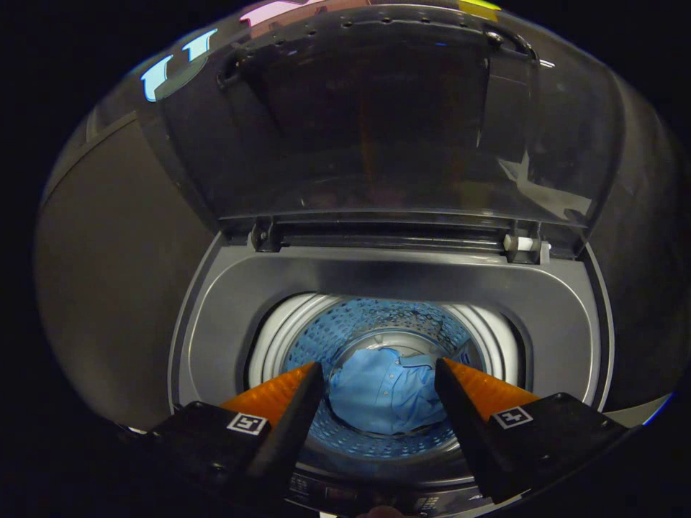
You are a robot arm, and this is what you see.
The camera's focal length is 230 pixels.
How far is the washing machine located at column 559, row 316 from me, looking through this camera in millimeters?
Depth: 125 mm.
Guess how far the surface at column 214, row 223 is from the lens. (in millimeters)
That's 248 mm.
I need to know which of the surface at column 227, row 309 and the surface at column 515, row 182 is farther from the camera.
Looks like the surface at column 227, row 309.
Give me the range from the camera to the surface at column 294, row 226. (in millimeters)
About 231 mm from the camera.
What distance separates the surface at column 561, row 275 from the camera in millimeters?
127 mm, roughly.
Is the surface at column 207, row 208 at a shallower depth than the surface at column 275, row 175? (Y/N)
N
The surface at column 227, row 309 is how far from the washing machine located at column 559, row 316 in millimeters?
327 mm
